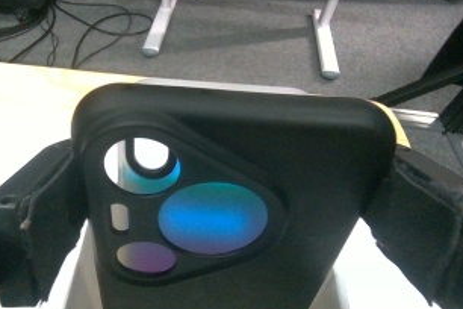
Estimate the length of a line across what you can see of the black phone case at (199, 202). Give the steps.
Physical size ≈ 7.2 cm
Opposite edges: (88, 202), (368, 202)
Apparent size = 368 - 88 = 280 px
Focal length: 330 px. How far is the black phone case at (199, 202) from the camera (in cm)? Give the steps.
Depth = focal length * physical size / apparent size = 330 * 7.2 / 280 = 8.5 cm
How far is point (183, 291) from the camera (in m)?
0.10
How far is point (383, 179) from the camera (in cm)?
8.1
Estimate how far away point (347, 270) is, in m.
0.22
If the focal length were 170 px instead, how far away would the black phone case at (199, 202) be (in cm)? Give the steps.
Depth = focal length * physical size / apparent size = 170 * 7.2 / 280 = 4.4 cm
